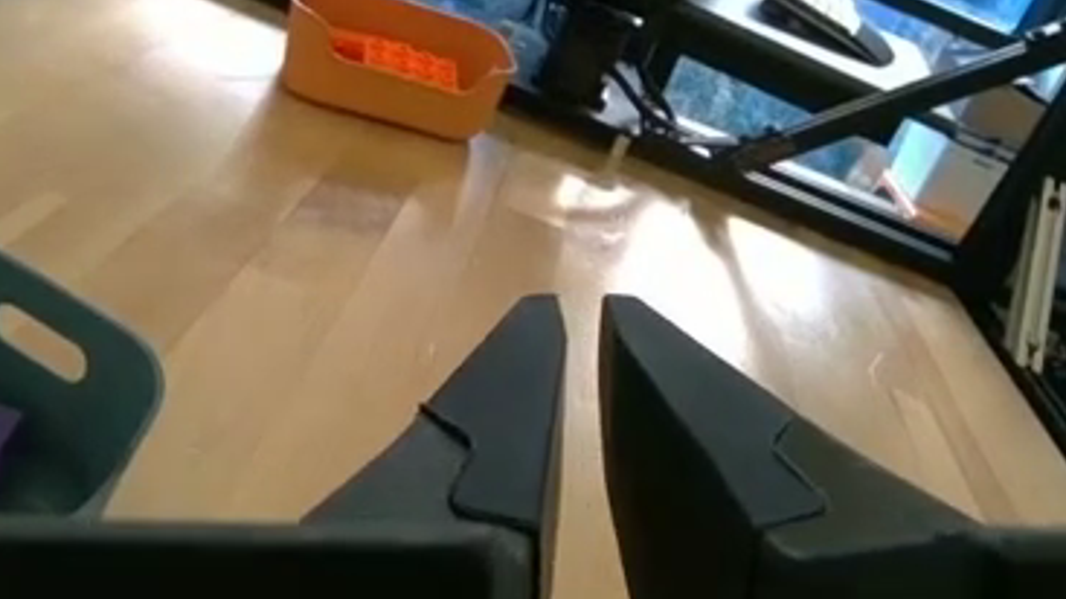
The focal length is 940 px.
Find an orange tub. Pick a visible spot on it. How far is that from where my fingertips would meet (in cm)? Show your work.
Where the fingertips would meet: at (581, 342), depth ≈ 11.0 cm
Orange tub: at (411, 109), depth ≈ 61.2 cm
Ahead = object depth − fingertip depth = 61.2 − 11.0 = 50.2 cm
Right of the fingertips ≈ -6.4 cm
Down from the fingertips ≈ -6.4 cm
Total distance = √(ahead² + right² + down²) = √(50.2² + (-6.4)² + (-6.4)²) = 51.0 cm
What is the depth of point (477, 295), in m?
0.469
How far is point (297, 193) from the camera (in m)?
0.492
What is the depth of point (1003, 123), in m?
3.119
